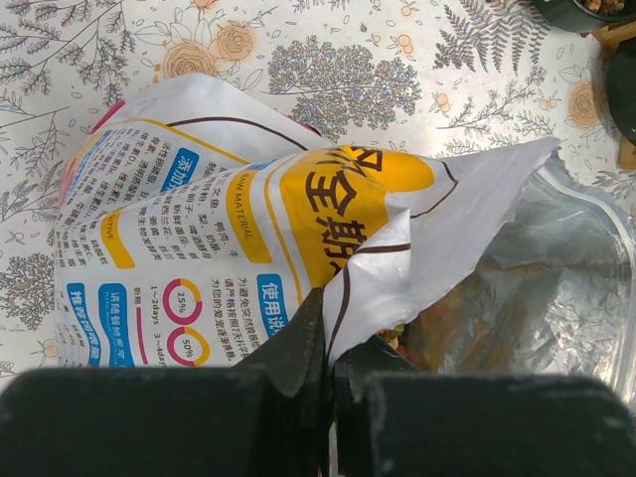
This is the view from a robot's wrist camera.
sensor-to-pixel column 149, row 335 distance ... 18.8 centimeters
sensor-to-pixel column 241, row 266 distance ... 16.6 centimeters
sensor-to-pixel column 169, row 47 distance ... 33.0 centimeters
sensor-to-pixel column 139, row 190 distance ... 20.3 centimeters
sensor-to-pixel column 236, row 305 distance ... 17.3 centimeters
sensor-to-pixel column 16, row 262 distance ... 33.1 centimeters
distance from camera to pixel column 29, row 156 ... 32.3 centimeters
